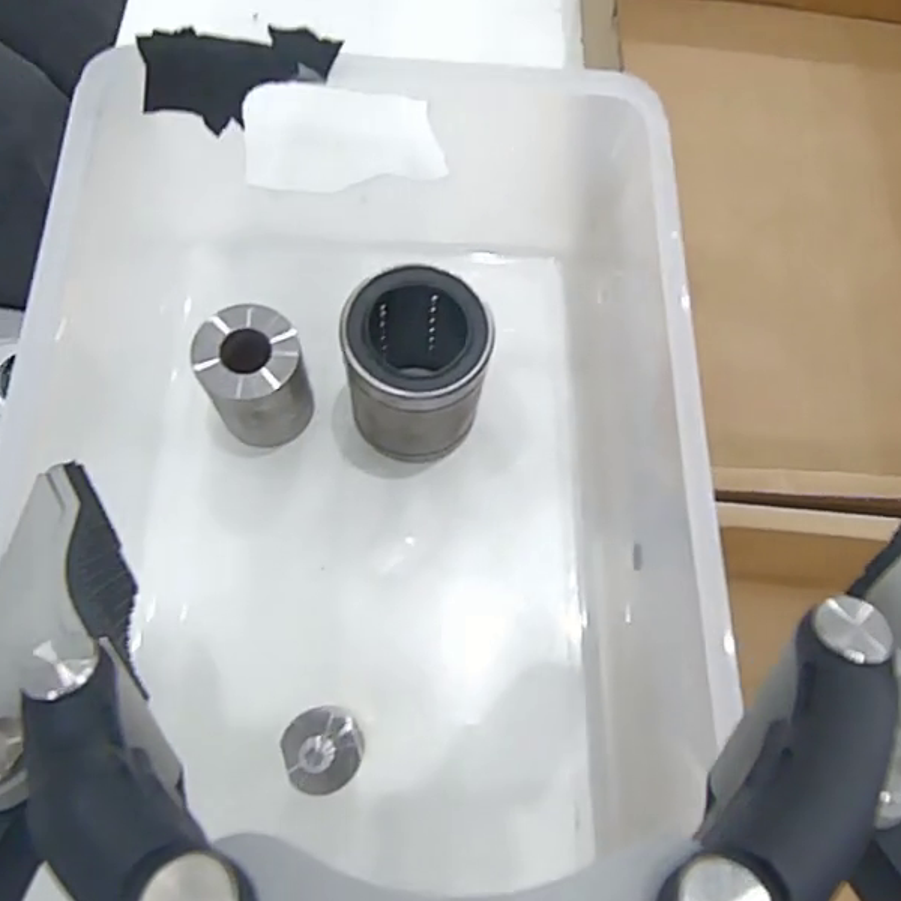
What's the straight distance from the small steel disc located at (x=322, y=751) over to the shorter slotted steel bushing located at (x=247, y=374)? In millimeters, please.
Approx. 126mm.

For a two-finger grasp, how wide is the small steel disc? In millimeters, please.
Approx. 23mm.

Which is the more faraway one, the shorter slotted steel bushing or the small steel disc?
The shorter slotted steel bushing.

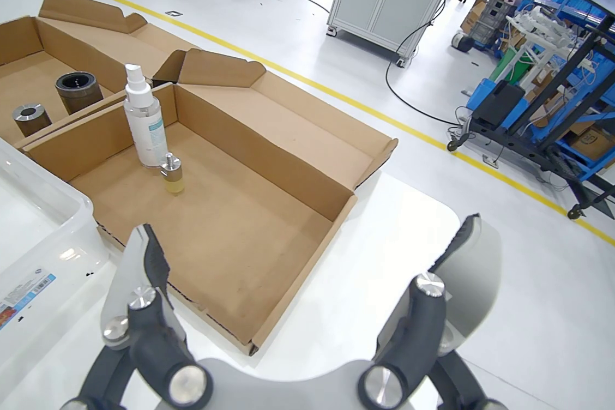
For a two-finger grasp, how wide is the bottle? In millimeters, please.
Approx. 41mm.

